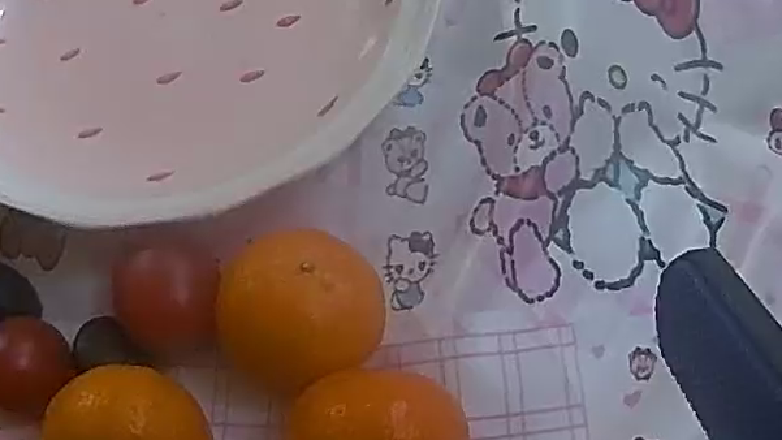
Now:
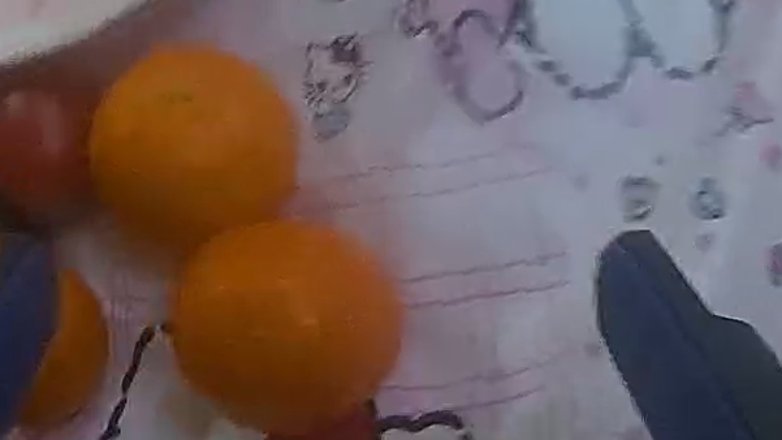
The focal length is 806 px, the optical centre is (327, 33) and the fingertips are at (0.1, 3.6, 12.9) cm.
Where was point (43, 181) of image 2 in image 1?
[168, 325]
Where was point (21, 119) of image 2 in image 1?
[152, 271]
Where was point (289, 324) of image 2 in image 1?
[396, 435]
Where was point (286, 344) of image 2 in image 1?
out of view
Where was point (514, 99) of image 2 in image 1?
[552, 288]
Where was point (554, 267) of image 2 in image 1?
[577, 413]
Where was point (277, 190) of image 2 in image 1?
[369, 347]
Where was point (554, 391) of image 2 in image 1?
out of view
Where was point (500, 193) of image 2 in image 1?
[538, 357]
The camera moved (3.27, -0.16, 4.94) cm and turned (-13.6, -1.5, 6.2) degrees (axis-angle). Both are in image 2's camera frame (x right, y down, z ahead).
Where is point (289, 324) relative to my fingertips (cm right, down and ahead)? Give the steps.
Same point in image 1: (396, 435)
Lens distortion: too large to triangulate
Depth by eye ≈ 13.0 cm
Right of the camera ≈ -0.6 cm
Down from the camera ≈ 4.9 cm
Offset = (right, down, depth) - fingertips = (-0.6, 4.9, 13.0) - (0.1, 3.6, 12.9) = (-0.7, 1.3, 0.1) cm
Would closing now pinch that exact spot? maybe
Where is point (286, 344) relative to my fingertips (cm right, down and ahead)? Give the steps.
Same point in image 1: out of view, so can't triangulate
Depth by eye ≈ 12.9 cm
Right of the camera ≈ -0.7 cm
Down from the camera ≈ 5.3 cm
Offset = (right, down, depth) - fingertips = (-0.7, 5.3, 12.9) - (0.1, 3.6, 12.9) = (-0.8, 1.7, 0.0) cm
Would closing now pinch that exact spot? maybe
